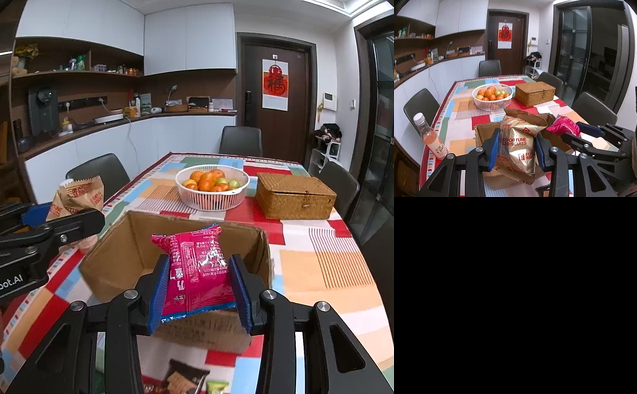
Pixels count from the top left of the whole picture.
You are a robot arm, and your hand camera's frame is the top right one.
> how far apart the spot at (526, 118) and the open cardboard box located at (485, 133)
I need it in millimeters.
approx. 192 millimeters
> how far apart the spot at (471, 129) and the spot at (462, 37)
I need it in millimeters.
approx. 2040 millimeters
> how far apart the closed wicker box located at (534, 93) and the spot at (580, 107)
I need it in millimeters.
approx. 385 millimeters
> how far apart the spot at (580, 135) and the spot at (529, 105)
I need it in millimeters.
approx. 347 millimeters
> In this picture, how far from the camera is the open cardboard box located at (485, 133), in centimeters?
approx. 26 centimeters
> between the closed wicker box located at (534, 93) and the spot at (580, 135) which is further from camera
the closed wicker box located at (534, 93)
